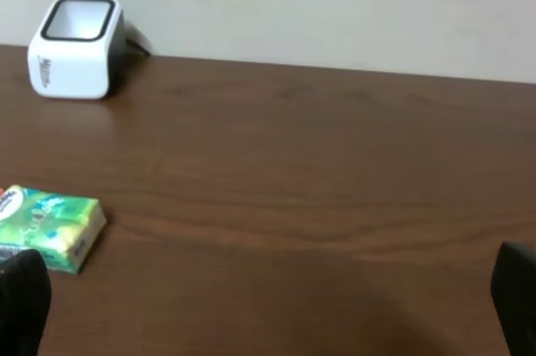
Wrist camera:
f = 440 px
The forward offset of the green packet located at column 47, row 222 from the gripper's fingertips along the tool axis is 16 centimeters.
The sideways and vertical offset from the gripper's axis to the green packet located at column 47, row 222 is 14 centimeters to the left and 10 centimeters down.
